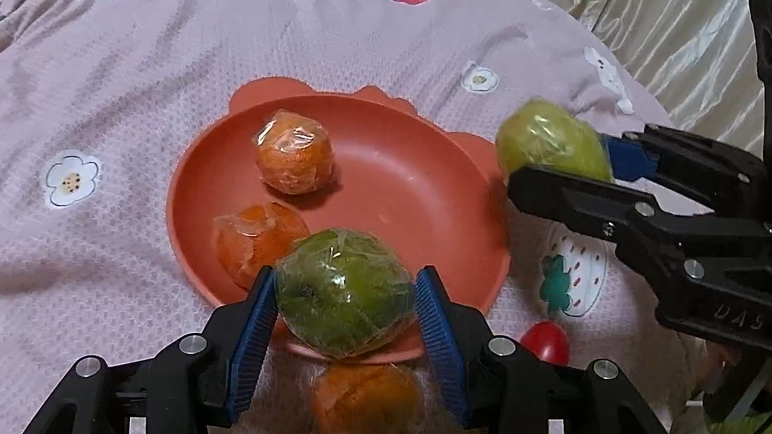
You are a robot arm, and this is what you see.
> A curtain drawn sideways across the camera's view hides the red tomato seen at (544, 338) sooner than the green fruit seen at (344, 287). Was it drawn from the right or left?
right
> Would pushing the green fruit seen at (344, 287) to the left, as seen from the camera, move it toward the red tomato seen at (544, 338)?
no
